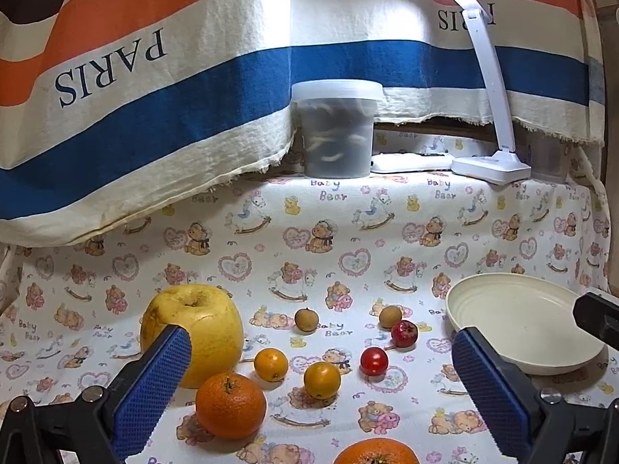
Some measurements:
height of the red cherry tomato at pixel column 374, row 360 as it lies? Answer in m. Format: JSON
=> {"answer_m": 0.019}
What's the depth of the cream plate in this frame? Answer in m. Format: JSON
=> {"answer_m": 0.284}
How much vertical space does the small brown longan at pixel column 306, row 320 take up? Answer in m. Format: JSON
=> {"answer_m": 0.021}
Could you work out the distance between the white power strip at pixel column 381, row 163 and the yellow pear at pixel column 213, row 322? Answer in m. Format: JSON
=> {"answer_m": 0.268}
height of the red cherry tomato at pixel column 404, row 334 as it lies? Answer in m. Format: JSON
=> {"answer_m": 0.021}
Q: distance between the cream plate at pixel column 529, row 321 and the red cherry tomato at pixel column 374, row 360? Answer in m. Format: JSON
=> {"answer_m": 0.198}
